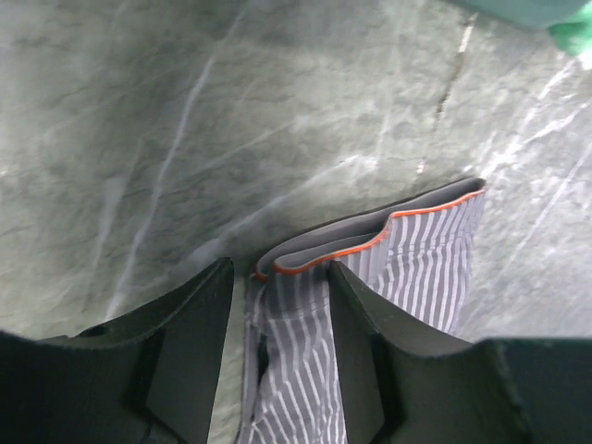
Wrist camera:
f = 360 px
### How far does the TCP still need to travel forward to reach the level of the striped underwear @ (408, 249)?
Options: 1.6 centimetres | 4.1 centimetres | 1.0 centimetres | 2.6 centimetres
4.1 centimetres

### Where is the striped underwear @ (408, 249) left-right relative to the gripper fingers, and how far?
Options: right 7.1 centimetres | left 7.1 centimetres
right 7.1 centimetres

